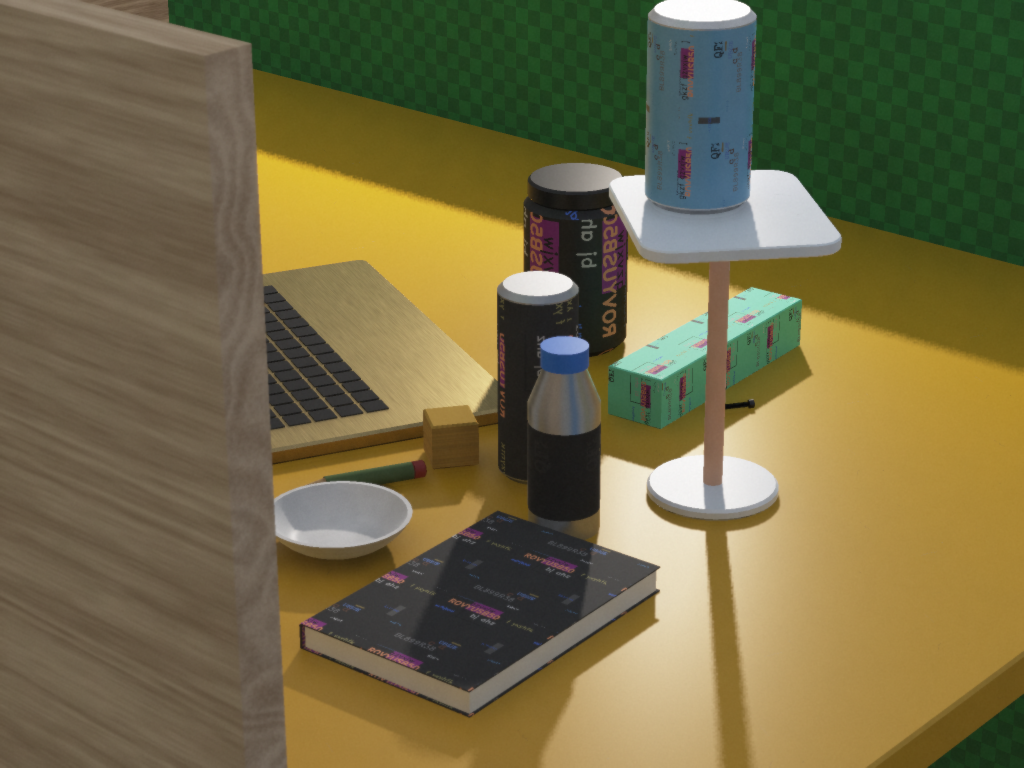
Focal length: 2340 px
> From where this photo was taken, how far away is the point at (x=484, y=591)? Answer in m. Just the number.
1.37
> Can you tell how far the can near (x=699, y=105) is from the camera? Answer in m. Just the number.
1.41
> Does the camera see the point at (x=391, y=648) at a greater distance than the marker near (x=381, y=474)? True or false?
False
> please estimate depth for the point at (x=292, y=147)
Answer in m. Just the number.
2.23
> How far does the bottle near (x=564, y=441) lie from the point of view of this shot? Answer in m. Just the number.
1.44
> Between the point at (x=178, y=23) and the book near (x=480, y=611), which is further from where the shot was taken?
point at (x=178, y=23)
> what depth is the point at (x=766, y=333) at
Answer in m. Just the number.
1.72
